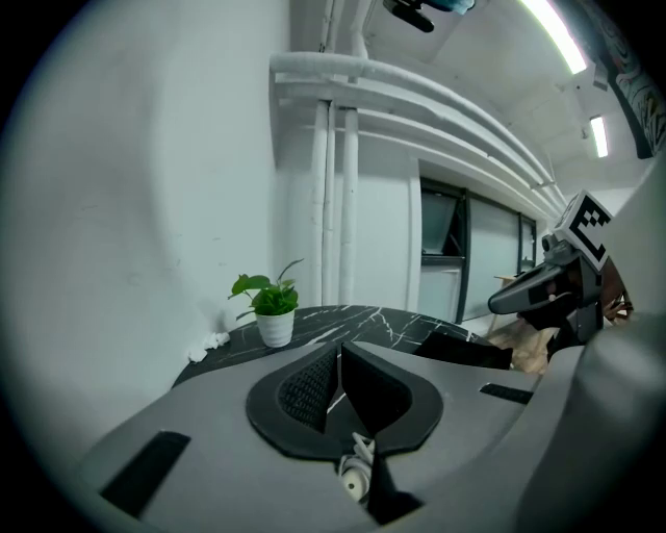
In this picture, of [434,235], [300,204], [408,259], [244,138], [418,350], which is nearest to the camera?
[418,350]

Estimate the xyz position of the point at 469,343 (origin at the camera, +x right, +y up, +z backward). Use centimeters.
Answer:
(37.4, -21.5, -33.4)

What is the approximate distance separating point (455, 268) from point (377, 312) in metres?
1.53

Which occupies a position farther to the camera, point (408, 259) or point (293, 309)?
point (408, 259)

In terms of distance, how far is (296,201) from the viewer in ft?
3.27

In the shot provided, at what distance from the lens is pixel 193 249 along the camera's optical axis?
0.30m

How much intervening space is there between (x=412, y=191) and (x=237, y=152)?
3.835ft

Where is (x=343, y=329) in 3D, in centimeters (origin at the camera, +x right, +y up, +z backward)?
(2.7, -20.6, -49.0)

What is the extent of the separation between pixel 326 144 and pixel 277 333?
3.301 feet

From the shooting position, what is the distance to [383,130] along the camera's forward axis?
1.01 m

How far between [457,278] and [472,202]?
3.136 ft

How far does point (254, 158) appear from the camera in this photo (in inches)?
23.40

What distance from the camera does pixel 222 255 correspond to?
1.417 feet

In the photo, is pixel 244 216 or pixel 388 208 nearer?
pixel 244 216

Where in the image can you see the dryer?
(356, 476)

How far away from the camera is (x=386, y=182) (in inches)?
41.65

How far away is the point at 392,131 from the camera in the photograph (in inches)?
40.06

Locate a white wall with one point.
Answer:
(156, 187)

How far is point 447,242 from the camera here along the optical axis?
1.73 metres
